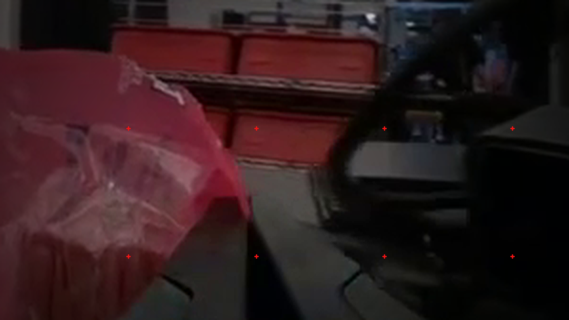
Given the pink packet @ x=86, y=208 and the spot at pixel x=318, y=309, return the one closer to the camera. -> The spot at pixel x=318, y=309.
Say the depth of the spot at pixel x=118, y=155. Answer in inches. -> 4.5 inches.
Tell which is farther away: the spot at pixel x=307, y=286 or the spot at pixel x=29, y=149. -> The spot at pixel x=29, y=149.
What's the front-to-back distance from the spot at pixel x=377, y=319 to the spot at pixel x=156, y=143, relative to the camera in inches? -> 1.8 inches.
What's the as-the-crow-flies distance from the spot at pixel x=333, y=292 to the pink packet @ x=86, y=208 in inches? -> 2.3 inches.
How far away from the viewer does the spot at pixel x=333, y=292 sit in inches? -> 2.9 inches.
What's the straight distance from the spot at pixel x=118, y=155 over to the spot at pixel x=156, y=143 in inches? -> 0.3 inches.
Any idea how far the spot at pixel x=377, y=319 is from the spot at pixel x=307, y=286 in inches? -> 0.4 inches.
